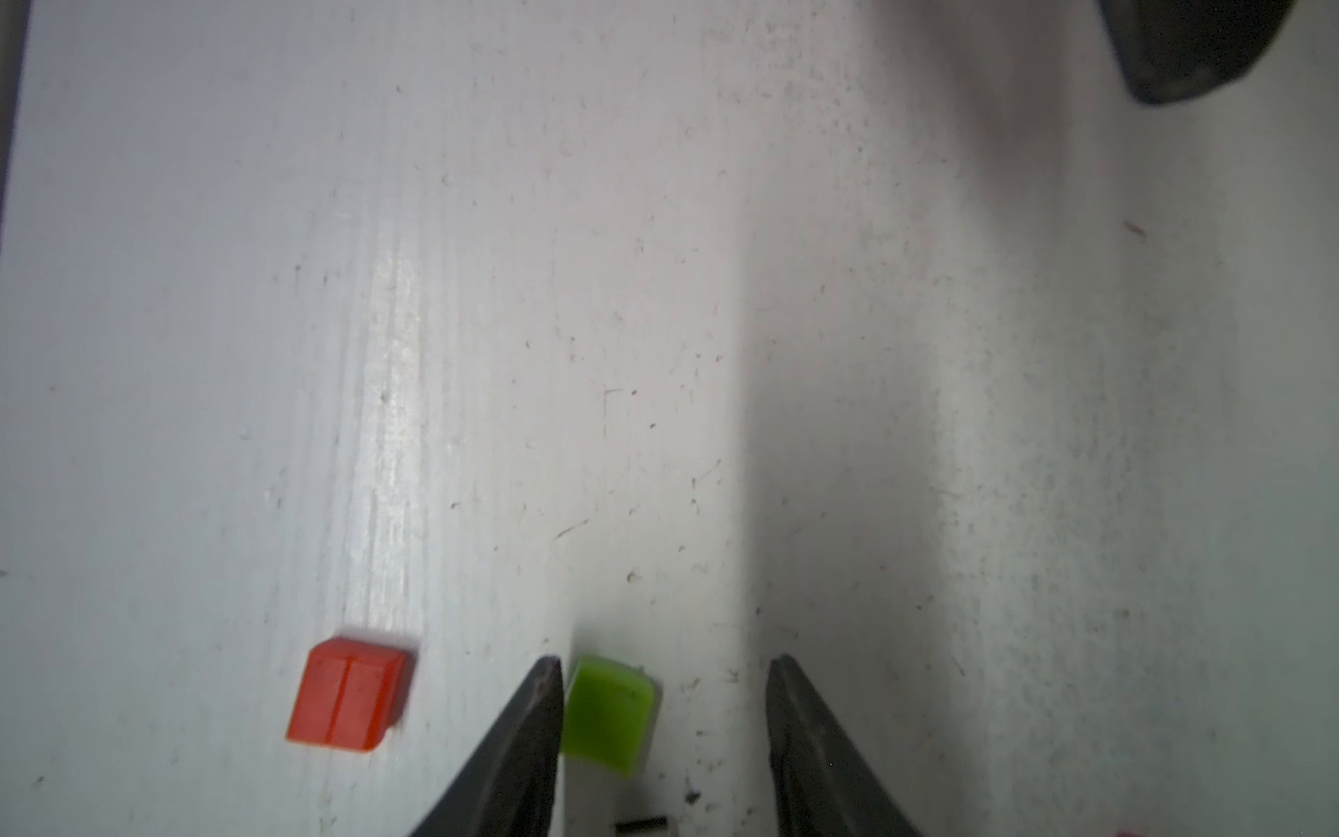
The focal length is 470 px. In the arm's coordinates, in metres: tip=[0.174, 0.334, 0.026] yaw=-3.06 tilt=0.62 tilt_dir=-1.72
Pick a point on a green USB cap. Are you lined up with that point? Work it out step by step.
Green USB cap: at (609, 715)
Spot straight below the gripper: (657, 655)
Gap right in the image ≈ -0.011 m
Gap up in the image ≈ -0.009 m
Image right, in the arm's axes = (cos(yaw), sin(yaw)) = (cos(-3.06), sin(-3.06)) = (-0.997, -0.082)
Image up, in the arm's axes = (-sin(yaw), cos(yaw)) = (0.082, -0.997)
Move = gap right × image right + gap up × image up = -0.011 × (-0.997, -0.082) + (-0.009) × (0.082, -0.997) = (0.010, 0.010) m
New position = tip + move = (0.174, 0.334) + (0.010, 0.010) = (0.184, 0.344) m
Length of the move = √(0.010² + 0.010²) = 0.014 m
Lined up (within 0.02 m)? 0.014 < 0.02, so yes
